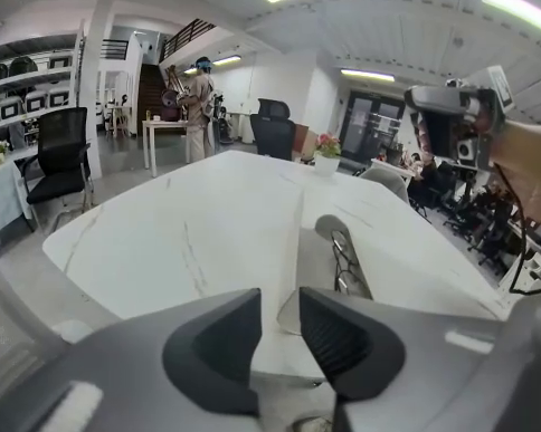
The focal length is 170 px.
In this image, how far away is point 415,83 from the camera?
90.14 inches

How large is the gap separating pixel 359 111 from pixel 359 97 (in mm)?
452

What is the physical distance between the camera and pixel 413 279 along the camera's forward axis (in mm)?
186

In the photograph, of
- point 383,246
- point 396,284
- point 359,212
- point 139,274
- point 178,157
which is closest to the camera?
point 139,274

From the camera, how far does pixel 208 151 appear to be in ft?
7.28

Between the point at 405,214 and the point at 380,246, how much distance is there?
0.809 ft

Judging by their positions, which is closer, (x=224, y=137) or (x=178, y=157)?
(x=178, y=157)

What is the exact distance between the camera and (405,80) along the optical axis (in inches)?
95.20

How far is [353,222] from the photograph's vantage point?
30.7cm

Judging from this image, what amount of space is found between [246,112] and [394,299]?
199.42 inches

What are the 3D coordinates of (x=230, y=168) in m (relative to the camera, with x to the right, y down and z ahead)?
(-0.119, -0.142, 0.481)

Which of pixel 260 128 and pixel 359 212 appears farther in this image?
pixel 260 128

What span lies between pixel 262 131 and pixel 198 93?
1080 millimetres

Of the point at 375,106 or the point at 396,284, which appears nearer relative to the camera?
the point at 396,284

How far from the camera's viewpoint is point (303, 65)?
2.85 meters

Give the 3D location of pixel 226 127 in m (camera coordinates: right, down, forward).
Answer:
(-1.090, -2.110, 3.678)

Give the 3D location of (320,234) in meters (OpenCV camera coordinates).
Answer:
(0.079, 0.031, 0.258)

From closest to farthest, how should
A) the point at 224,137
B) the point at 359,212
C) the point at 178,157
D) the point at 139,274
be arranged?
the point at 139,274 < the point at 359,212 < the point at 178,157 < the point at 224,137

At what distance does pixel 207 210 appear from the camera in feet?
0.88

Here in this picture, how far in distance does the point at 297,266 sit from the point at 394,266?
152 mm

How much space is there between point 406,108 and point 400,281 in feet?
19.59

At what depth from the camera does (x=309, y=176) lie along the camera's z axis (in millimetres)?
534

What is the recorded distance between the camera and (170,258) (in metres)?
0.17
